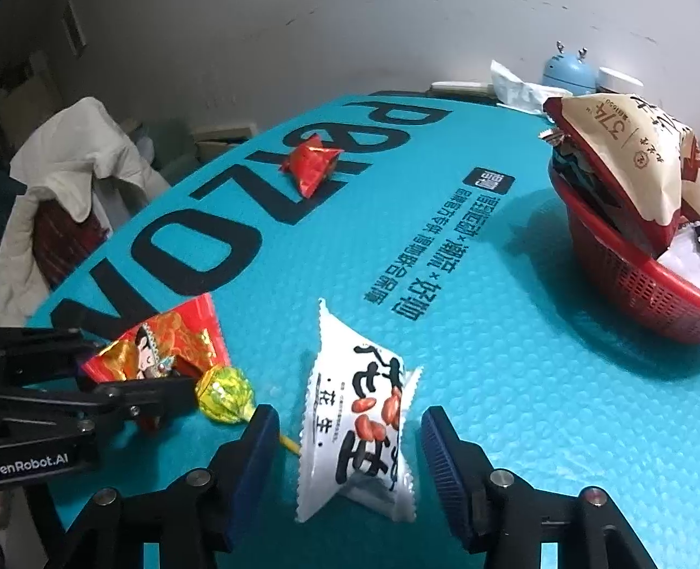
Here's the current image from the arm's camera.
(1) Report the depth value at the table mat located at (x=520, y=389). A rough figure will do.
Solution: 13 centimeters
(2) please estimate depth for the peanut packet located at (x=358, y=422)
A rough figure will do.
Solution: 10 centimeters
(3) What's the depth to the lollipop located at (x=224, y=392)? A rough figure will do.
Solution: 13 centimeters
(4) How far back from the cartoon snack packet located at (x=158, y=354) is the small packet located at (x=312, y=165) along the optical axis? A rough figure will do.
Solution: 14 centimeters
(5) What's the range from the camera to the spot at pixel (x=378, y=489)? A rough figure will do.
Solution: 10 centimeters
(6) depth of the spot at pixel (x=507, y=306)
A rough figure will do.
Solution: 16 centimeters
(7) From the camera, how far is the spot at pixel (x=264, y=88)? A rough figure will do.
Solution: 76 centimeters
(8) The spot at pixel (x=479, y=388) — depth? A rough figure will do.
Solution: 14 centimeters
